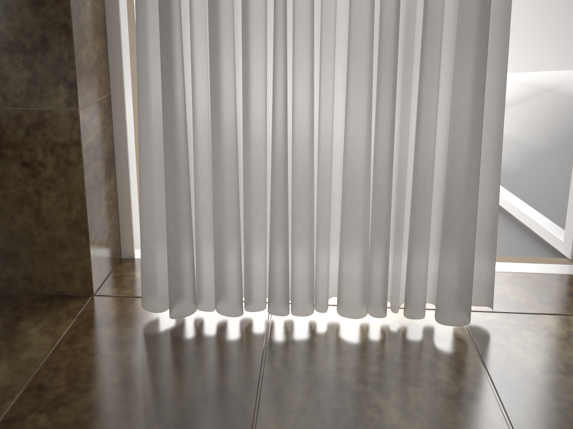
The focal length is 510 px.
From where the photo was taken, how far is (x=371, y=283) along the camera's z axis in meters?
0.89

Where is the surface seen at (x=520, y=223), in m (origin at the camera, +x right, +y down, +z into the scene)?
(0.60, 0.02, 1.35)

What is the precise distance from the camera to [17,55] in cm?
82

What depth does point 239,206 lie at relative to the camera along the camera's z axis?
0.84 m

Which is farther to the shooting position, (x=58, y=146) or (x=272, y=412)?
(x=58, y=146)

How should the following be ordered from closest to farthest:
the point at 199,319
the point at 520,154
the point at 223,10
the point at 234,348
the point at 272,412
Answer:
1. the point at 223,10
2. the point at 272,412
3. the point at 234,348
4. the point at 199,319
5. the point at 520,154

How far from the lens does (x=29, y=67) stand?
0.82 m

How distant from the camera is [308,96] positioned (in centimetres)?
76

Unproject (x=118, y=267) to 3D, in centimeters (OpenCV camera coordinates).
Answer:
(-34, 10, 109)

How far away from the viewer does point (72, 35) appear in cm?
80

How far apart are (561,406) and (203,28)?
0.74m

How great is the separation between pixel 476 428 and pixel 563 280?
46cm

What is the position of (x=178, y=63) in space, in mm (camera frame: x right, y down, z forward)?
(-166, -227, 743)

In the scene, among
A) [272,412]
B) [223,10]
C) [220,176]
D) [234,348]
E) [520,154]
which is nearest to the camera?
[223,10]

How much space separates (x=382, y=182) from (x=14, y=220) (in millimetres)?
661

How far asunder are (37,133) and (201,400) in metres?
0.51

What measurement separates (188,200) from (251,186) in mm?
106

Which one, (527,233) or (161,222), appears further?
(527,233)

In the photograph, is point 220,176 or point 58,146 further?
point 58,146

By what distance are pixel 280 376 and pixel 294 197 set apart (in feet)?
0.85

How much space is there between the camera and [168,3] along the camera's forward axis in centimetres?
70

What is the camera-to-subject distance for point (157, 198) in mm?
840

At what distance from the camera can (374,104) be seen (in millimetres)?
802
